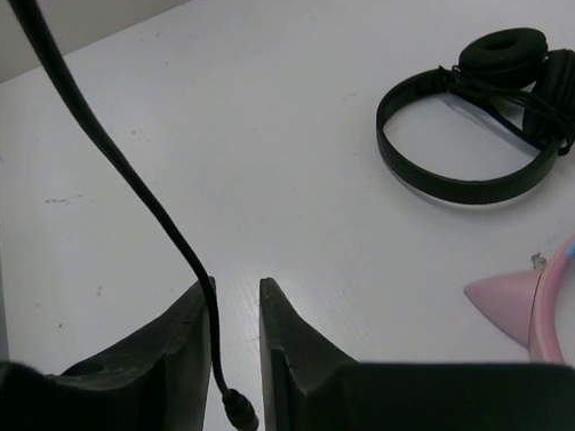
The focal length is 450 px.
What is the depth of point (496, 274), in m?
0.32
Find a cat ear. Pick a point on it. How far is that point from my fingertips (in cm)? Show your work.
Where the fingertips would meet: pixel (235, 287), depth ≈ 14.9 cm
Cat ear: pixel (503, 298), depth ≈ 29.0 cm
Ahead = object depth - fingertip depth = 29.0 - 14.9 = 14.1 cm
Right of the fingertips ≈ 16.9 cm
Down from the fingertips ≈ 2.6 cm
Distance = √(ahead² + right² + down²) = √(14.1² + 16.9² + 2.6²) = 22.2 cm
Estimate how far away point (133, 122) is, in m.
0.49
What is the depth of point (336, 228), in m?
0.36
